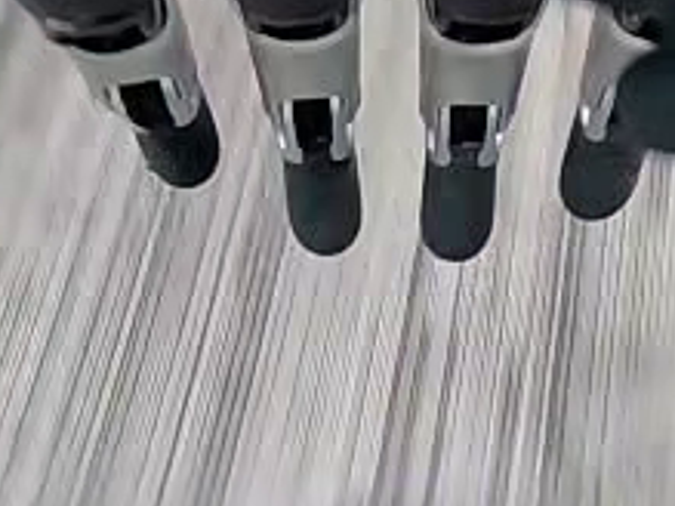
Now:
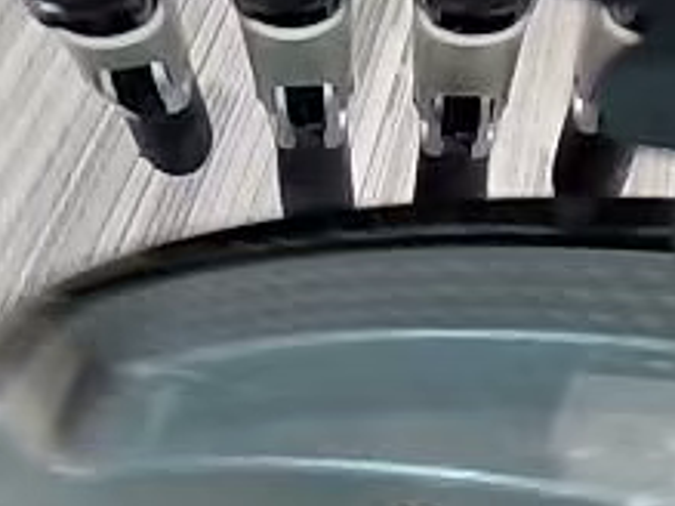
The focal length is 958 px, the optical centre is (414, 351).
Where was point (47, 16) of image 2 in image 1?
on the gripper
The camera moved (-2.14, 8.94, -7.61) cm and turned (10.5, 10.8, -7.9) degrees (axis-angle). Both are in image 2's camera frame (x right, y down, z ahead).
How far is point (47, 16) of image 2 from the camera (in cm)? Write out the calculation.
Match in image 1: it moves with the camera, so can't triangulate
Depth ≈ 12.4 cm
